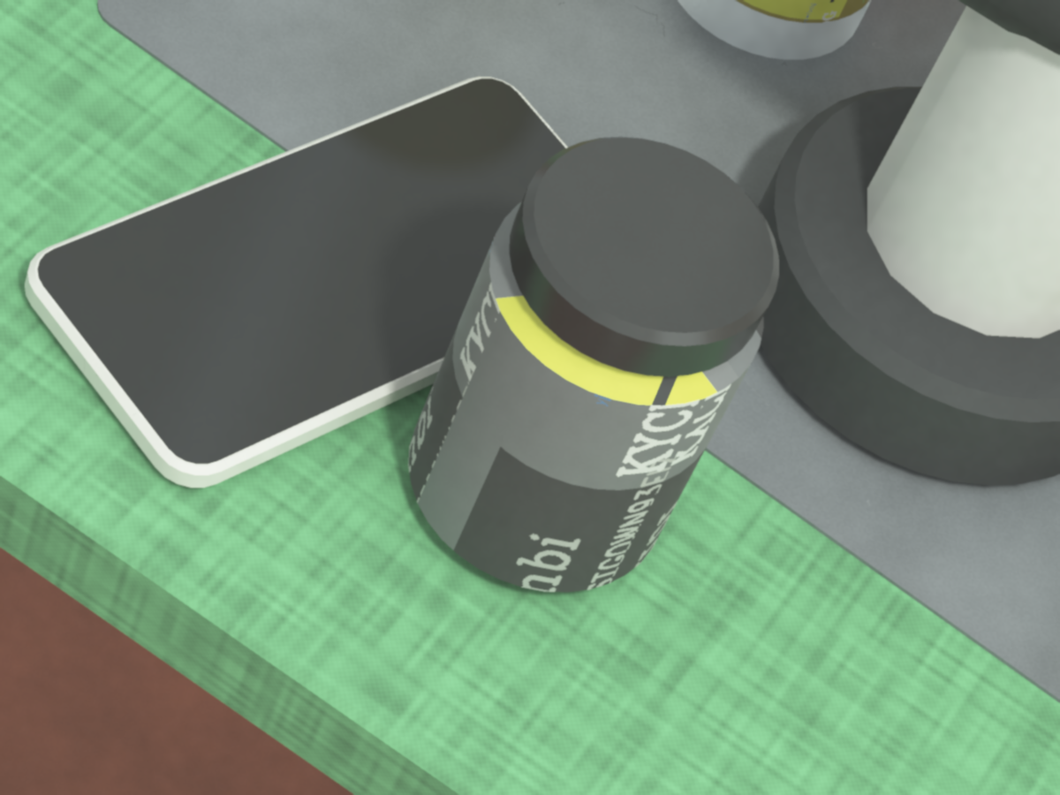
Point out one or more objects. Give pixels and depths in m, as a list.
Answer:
- jar (593,363): 0.708 m

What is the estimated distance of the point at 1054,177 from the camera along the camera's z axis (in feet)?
2.524

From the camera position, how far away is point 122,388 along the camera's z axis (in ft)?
2.505

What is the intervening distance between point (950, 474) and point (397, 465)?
0.464ft

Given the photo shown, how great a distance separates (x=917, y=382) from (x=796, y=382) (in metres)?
0.036

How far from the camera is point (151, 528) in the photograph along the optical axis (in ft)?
2.472

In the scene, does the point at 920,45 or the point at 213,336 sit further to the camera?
the point at 920,45

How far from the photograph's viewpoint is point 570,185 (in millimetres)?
715

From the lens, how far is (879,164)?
0.838 meters

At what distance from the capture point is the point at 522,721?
75.0cm

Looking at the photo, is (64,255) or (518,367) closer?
(518,367)

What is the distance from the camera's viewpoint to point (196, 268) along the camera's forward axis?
2.596 ft

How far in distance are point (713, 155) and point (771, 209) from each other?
5.1 cm

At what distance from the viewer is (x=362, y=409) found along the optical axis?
78.3 centimetres

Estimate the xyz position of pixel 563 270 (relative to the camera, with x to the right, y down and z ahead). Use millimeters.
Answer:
(7, -27, 700)

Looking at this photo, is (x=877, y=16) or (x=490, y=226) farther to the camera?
(x=877, y=16)

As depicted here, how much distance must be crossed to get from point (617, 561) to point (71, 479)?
128 mm

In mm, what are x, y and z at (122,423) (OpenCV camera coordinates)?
(-95, 6, 766)
